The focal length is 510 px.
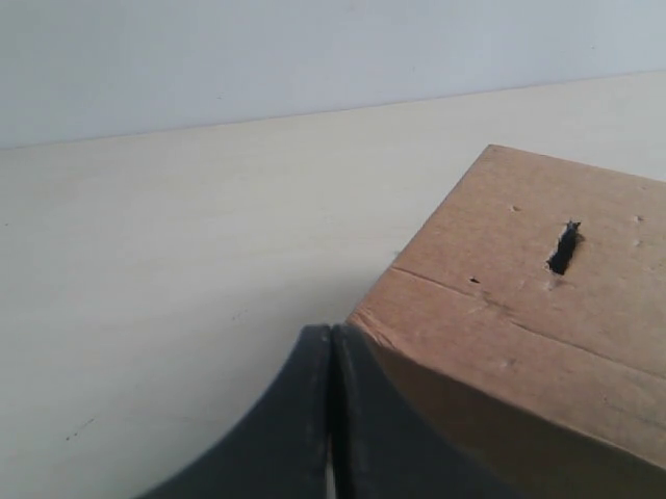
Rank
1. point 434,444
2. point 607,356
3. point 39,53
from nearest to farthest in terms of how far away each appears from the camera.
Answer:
1. point 434,444
2. point 607,356
3. point 39,53

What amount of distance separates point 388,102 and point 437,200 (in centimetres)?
23.3

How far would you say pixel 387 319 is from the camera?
206 mm

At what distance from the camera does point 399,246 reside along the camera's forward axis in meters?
0.429

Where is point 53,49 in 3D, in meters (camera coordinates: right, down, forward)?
(-0.302, -0.193, 0.563)

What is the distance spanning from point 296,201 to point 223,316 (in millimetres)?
157

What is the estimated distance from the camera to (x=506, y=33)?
2.104ft

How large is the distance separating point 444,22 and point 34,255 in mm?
507

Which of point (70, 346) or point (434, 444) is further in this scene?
point (70, 346)

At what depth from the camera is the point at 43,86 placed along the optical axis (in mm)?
585

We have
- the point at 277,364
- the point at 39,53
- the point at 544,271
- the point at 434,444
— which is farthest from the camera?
the point at 39,53

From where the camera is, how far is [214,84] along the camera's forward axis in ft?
2.025

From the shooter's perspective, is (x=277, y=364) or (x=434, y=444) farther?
(x=277, y=364)

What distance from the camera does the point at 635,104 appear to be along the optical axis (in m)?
0.623

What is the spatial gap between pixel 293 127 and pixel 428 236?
0.410 metres

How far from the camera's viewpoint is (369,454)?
0.221 ft

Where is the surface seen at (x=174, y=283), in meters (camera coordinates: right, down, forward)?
(-0.125, 0.045, 0.408)

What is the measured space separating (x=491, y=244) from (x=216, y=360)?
19.9 centimetres

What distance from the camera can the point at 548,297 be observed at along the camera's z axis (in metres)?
0.214

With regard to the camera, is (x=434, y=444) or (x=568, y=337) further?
(x=568, y=337)

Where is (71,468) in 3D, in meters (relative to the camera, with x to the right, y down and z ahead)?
(-0.145, 0.135, 0.288)

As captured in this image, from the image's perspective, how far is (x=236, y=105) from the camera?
0.637 m

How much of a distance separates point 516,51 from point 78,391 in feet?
2.002
